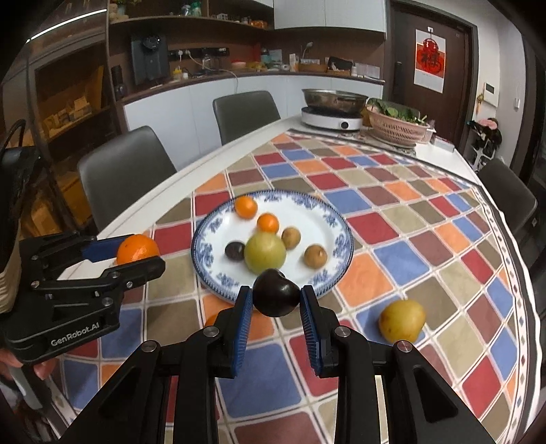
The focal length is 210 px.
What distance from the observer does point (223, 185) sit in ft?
1.39

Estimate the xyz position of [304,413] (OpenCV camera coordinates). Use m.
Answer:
(0.027, 0.165, 0.125)

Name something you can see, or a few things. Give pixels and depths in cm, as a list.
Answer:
- dark plum (275, 292): 11.8 cm
- yellow pear (402, 320): 15.0 cm

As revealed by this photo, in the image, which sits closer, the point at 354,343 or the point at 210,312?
the point at 354,343

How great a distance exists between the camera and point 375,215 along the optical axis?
329mm

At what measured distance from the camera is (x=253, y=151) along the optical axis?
0.56 m

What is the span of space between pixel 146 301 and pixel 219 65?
70.17 inches

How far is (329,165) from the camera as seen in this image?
1.568 feet

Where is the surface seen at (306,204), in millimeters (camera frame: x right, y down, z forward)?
(54, -29, 340)

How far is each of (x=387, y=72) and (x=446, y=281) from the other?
210.6 cm

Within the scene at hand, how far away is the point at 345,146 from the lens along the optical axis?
587 millimetres

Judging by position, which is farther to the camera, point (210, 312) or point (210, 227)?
point (210, 227)

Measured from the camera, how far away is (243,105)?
0.86 meters

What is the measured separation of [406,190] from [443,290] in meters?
0.26

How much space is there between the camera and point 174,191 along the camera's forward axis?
16.70 inches

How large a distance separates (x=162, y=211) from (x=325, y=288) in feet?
1.06

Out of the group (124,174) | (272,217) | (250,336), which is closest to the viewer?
(250,336)

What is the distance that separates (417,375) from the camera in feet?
0.15
